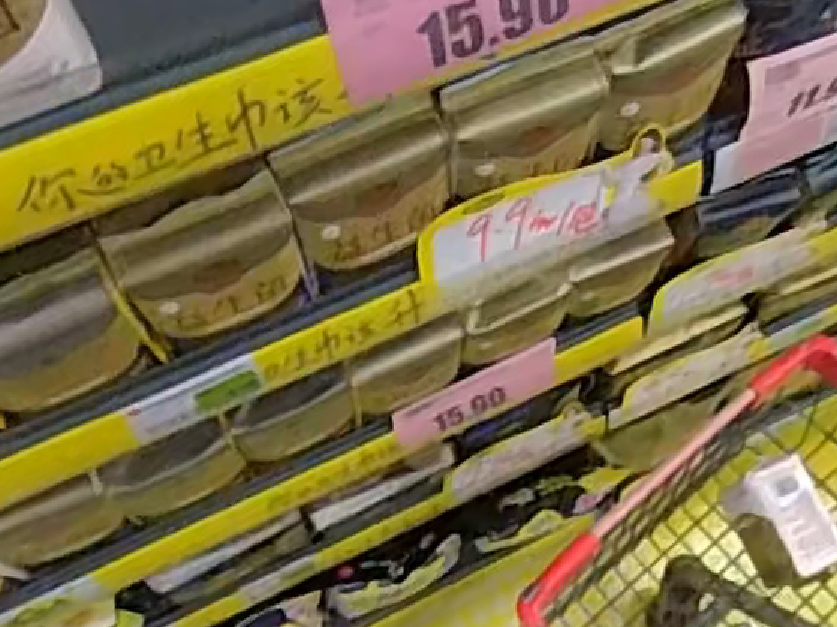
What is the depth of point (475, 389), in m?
0.86
